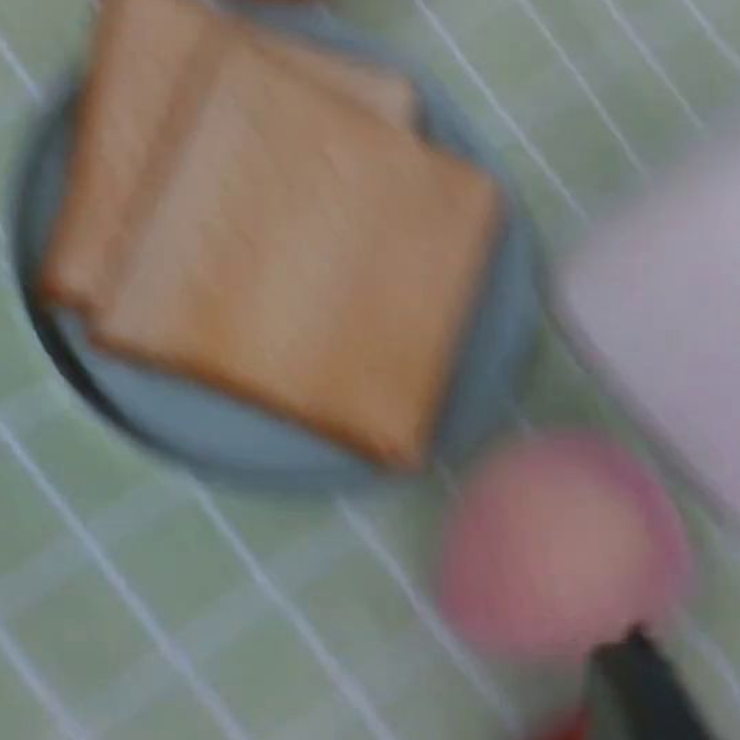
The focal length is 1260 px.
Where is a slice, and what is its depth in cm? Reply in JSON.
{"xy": [296, 284], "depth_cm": 41.5}
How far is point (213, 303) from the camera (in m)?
0.41
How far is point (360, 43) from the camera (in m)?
0.48
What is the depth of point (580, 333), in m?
0.43
